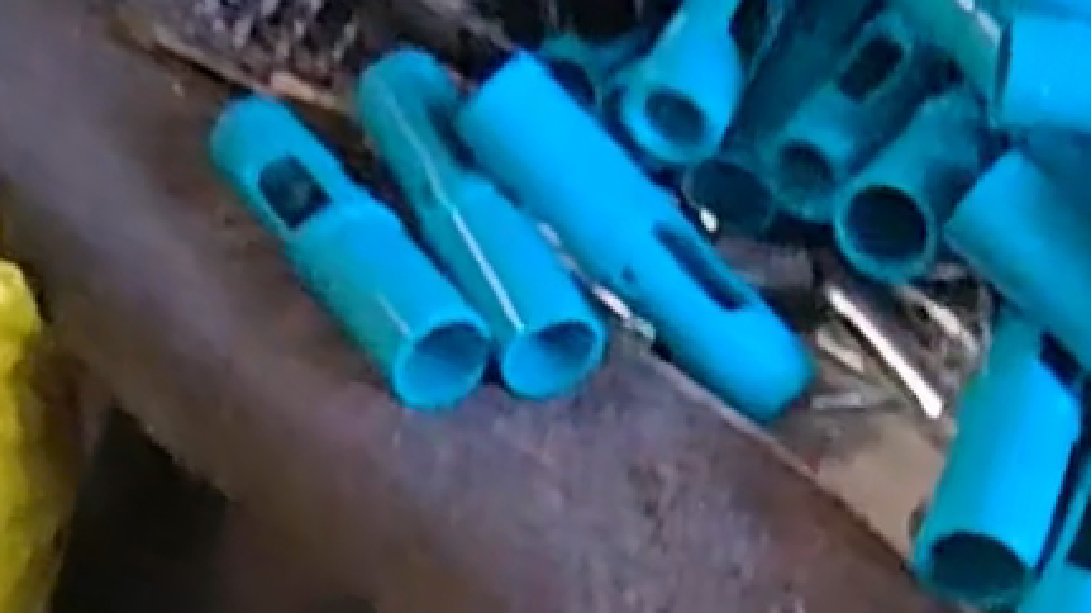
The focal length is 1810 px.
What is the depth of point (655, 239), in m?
0.499
